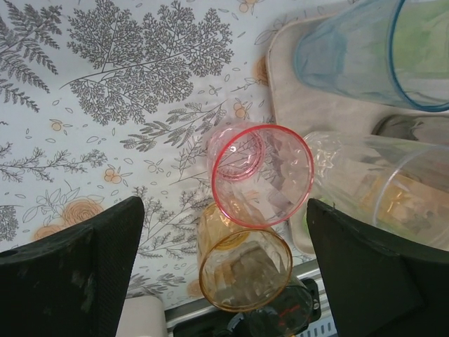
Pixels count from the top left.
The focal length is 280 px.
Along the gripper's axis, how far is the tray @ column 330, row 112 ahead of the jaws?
About 16.4 centimeters, forward only.
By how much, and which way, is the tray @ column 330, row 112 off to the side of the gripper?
It comes to 11.7 centimeters right.
